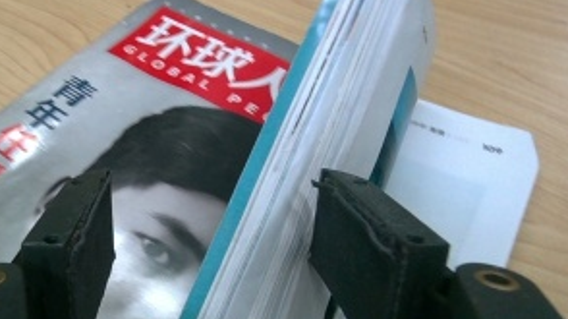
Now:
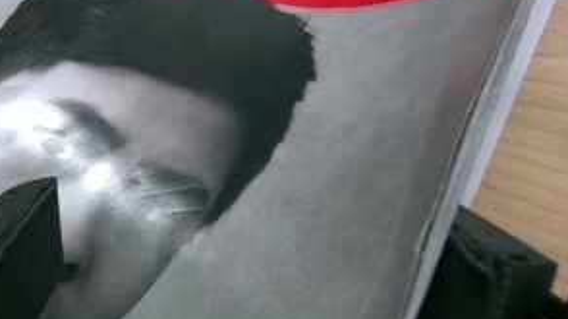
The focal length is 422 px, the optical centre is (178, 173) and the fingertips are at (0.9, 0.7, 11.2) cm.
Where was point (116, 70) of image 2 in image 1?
[201, 195]
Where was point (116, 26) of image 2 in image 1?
[202, 160]
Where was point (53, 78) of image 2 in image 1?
[152, 195]
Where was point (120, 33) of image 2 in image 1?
[204, 166]
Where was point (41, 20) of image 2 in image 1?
[142, 146]
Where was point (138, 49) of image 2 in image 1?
[217, 180]
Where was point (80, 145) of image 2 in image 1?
[172, 252]
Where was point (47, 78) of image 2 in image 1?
[147, 195]
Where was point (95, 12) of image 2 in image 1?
[185, 146]
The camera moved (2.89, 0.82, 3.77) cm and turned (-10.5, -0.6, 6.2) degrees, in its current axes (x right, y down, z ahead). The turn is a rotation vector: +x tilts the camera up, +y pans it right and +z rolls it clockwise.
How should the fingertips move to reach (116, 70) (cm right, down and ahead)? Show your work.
Same point in image 1: (201, 195)
Lens distortion: small
Corrected for the turn = (201, 195) rotated by (10.5, 0.6, -6.2) degrees = (204, 115)
Disparity in x = 204 - 116 = 88 px
Pixels from centre = 204 - 178 = 26 px
Depth = (focal length · move right - pixels from centre · move ahead) / disparity = (422 · 2.89 - 26 · 3.77) / 88 = (1219.58 - 98.02) / 88 = 1121.56 / 88 = 12.7 cm
Right of the camera = (x - centre x) · depth / focal length = (116 - 178) · 12.7 / 422 = -1.9 cm
Down from the camera = (y - centre y) · depth / focal length = (70 - 173) · 12.7 / 422 = -3.1 cm
From the fingertips = (right, down, depth) - fingertips = (-1.9, -3.1, 12.7) - (0.9, 0.7, 11.2) = (-2.8, -3.8, 1.5) cm
If I closed now, would that point be between the fingertips? no
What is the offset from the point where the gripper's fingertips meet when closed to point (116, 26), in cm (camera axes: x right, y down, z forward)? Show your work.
Same point in image 1: (202, 160)
Lens distortion: small
Corrected for the turn = (202, 160) rotated by (10.5, 0.6, -6.2) degrees = (201, 79)
Disparity in x = 201 - 116 = 85 px
Pixels from centre = 201 - 178 = 23 px
Depth = (focal length · move right - pixels from centre · move ahead) / disparity = (422 · 2.89 - 23 · 3.77) / 85 = (1219.58 - 86.71) / 85 = 1132.87 / 85 = 13.3 cm
Right of the camera = (x - centre x) · depth / focal length = (116 - 178) · 13.3 / 422 = -2.0 cm
Down from the camera = (y - centre y) · depth / focal length = (26 - 173) · 13.3 / 422 = -4.6 cm
From the fingertips = (right, down, depth) - fingertips = (-2.0, -4.6, 13.3) - (0.9, 0.7, 11.2) = (-2.9, -5.3, 2.1) cm
If I closed now, would that point be between the fingertips? no
